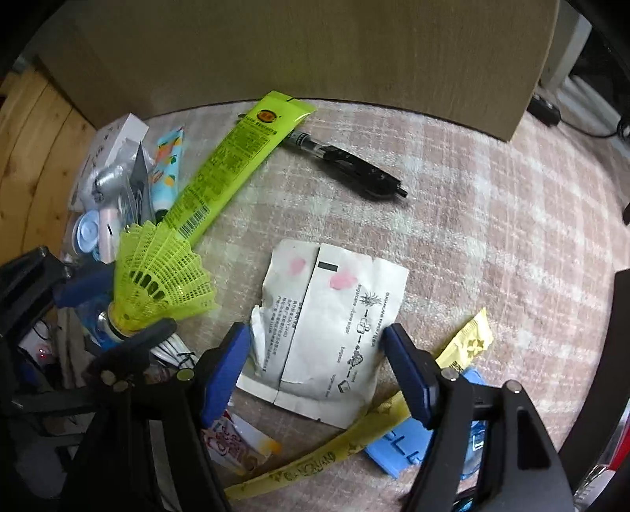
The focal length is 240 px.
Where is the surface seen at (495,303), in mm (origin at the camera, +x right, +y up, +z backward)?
(95, -22, -102)

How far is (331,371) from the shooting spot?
0.375 feet

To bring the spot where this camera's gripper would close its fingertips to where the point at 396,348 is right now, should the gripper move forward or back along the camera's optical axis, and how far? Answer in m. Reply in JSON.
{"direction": "back", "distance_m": 0.034}

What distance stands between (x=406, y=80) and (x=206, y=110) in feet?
0.53

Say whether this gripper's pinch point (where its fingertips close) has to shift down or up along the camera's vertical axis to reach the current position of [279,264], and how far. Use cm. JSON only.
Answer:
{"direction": "up", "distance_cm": 3.5}

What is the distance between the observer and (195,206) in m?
0.14

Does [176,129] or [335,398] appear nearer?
[335,398]

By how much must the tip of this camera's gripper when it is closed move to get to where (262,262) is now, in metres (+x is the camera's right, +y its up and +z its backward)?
(-0.031, 0.037, -0.005)

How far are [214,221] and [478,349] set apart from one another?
0.17 meters

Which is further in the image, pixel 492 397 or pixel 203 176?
pixel 203 176

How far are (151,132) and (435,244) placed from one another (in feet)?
0.91

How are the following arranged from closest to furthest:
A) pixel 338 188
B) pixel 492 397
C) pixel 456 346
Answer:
pixel 492 397 < pixel 456 346 < pixel 338 188

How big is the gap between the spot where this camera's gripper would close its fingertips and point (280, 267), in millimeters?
40

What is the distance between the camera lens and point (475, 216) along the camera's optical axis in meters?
0.11

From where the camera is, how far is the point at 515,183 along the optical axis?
10.5 cm

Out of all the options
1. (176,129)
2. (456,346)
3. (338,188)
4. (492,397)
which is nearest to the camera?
(492,397)

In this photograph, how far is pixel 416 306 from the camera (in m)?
0.11

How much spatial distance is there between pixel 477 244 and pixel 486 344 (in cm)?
5.3

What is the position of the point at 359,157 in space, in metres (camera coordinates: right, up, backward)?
(0.025, 0.061, -0.129)

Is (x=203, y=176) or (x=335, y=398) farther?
(x=203, y=176)

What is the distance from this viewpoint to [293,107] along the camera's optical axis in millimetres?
132

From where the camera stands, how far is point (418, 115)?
126 mm

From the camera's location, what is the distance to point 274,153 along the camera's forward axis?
0.471 feet

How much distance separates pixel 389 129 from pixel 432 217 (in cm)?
6.2

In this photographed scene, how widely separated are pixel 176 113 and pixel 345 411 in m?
0.28

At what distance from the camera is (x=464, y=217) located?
11.1cm

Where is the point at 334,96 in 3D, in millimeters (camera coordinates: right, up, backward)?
(13, 114, -138)
